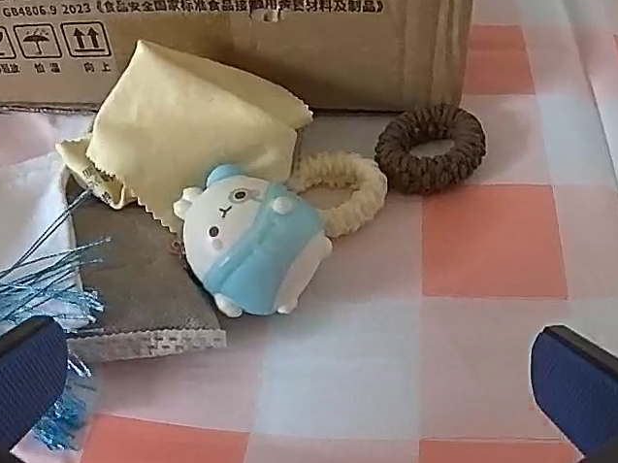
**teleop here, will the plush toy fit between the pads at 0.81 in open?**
no

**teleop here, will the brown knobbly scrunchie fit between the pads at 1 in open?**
no

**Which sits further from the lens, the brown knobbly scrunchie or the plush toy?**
the brown knobbly scrunchie

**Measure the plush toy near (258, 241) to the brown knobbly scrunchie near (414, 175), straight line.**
3 in

